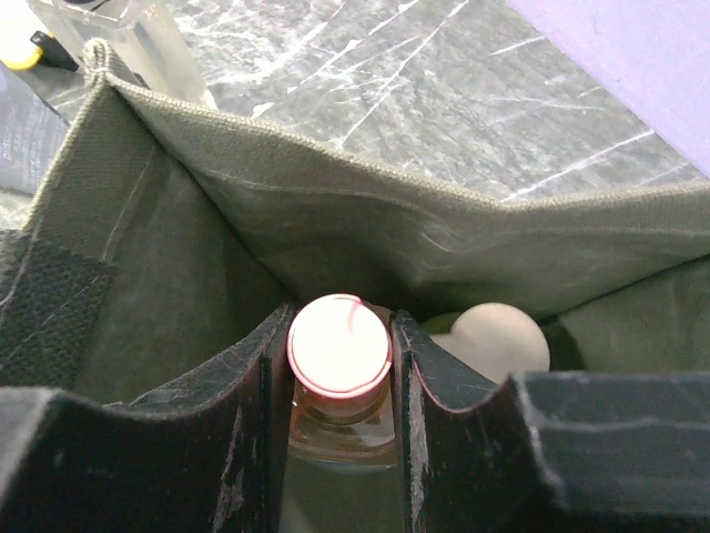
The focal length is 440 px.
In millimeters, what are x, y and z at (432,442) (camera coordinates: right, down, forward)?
(10, 26, 64)

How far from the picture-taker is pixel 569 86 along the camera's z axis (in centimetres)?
44.7

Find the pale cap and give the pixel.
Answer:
(501, 339)

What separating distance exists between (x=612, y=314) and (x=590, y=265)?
5.5cm

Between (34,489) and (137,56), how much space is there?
331 mm

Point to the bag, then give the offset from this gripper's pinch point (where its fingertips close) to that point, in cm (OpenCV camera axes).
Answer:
[333,222], offset (-0.8, -3.2, 1.2)

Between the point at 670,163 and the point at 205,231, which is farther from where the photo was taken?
the point at 670,163

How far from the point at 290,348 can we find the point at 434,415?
0.221 ft

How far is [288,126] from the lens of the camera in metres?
0.432

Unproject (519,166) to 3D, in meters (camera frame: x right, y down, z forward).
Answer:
(0.152, -0.095, 0.424)

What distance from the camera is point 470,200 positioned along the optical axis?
11.7cm

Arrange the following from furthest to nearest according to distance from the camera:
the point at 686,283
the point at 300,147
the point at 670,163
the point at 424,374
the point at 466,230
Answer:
the point at 670,163, the point at 686,283, the point at 466,230, the point at 300,147, the point at 424,374

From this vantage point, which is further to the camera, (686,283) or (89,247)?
(686,283)

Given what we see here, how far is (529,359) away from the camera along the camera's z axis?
0.647ft

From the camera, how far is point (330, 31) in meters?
0.461

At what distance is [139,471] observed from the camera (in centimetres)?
5.1

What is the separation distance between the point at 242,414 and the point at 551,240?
0.370 feet

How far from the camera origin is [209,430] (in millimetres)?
64

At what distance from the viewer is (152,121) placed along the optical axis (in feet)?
0.364

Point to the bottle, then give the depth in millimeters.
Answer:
[338, 353], 124 millimeters
